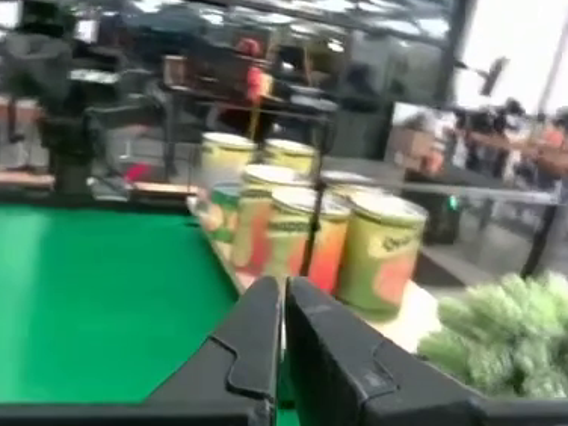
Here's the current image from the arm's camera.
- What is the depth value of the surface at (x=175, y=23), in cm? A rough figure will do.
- Relative to the camera, the surface at (x=175, y=23) sits at a depth of 404 centimeters.
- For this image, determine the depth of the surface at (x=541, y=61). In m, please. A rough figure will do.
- The distance from the camera to the surface at (x=541, y=61) is 3.71 meters.
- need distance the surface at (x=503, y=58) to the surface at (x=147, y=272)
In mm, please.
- distance from the surface at (x=503, y=58) to the surface at (x=147, y=272) is roughly 4064 millimeters
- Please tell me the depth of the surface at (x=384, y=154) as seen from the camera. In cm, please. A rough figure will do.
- From where the picture was taken, the surface at (x=384, y=154) is about 515 centimeters away.
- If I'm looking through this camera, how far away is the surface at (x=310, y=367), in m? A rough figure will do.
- The range from the camera to the surface at (x=310, y=367) is 0.08 meters.
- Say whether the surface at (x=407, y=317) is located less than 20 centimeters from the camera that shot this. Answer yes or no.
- No.
